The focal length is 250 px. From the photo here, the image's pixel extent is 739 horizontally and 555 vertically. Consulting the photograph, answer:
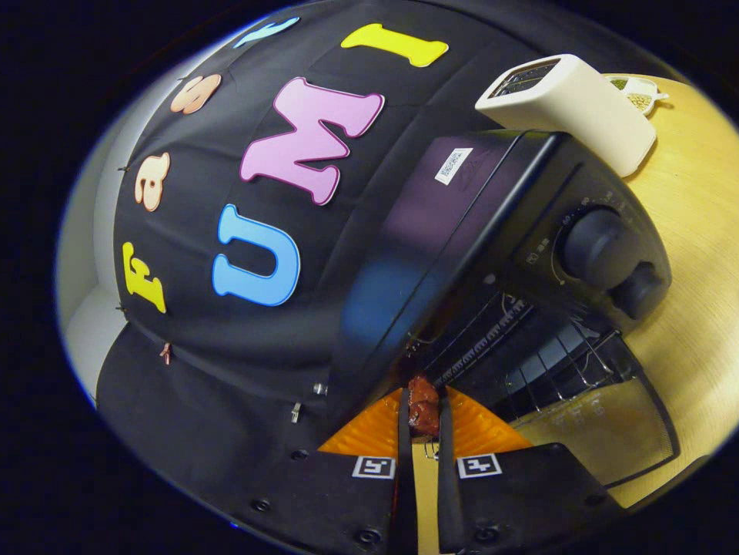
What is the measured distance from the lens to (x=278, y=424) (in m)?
0.733

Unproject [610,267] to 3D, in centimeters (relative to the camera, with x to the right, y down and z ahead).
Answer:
(9.0, -0.6, 6.3)

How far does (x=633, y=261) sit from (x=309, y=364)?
94.2 cm

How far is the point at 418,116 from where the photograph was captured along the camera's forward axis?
499mm

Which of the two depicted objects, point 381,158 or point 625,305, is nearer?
point 625,305

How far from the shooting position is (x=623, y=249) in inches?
2.27

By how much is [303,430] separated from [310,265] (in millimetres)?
690

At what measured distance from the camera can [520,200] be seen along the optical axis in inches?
2.77

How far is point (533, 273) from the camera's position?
0.086 metres

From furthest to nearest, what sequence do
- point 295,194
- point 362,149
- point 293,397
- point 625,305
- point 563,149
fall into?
point 293,397 > point 295,194 > point 362,149 > point 625,305 > point 563,149

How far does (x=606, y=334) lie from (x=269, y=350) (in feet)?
2.989

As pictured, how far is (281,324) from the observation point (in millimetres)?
821

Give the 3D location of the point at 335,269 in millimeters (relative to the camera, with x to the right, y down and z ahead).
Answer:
(-100, -27, 726)

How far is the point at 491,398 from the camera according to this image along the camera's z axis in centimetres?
23.6

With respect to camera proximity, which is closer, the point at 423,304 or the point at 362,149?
the point at 423,304

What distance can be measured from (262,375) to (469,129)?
1.109 meters

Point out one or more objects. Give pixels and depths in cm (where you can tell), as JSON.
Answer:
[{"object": "food", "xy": [423, 401]}, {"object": "toaster oven", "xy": [476, 231], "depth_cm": 8.5}, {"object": "worktop", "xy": [700, 253]}, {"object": "white pop-up toaster", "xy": [576, 104]}]

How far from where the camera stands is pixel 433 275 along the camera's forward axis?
0.350ft
